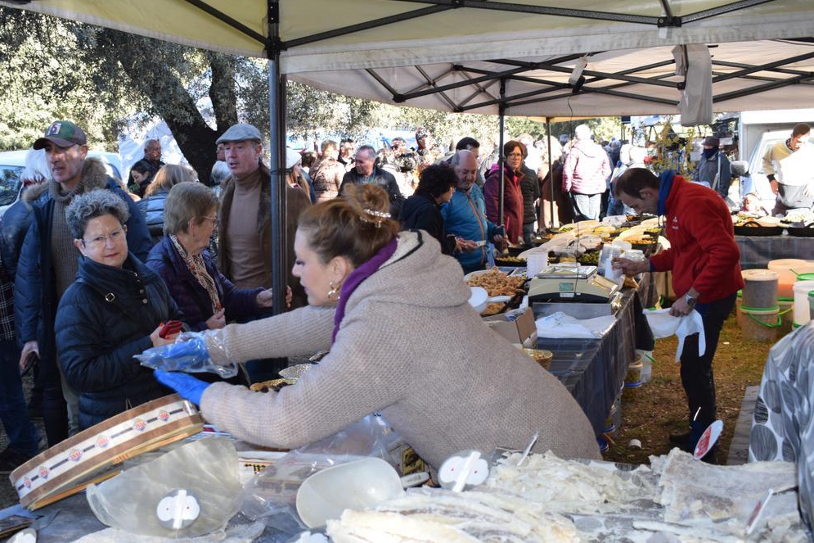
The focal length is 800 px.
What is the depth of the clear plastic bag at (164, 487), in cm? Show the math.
Edges: (95, 516), (237, 452)
Real size ≈ 32.9 cm
Size in pixels = √((237 − 95)² + (516 − 452)²) = 156 px
Depth = focal length × real size / size in pixels = 800 × 32.9 / 156 = 168.7 cm
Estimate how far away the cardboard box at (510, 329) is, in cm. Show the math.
Edges: (483, 319), (535, 319)
Real size ≈ 25.6 cm
Size in pixels = 535 − 483 = 52 px
Depth = focal length × real size / size in pixels = 800 × 25.6 / 52 = 393.8 cm
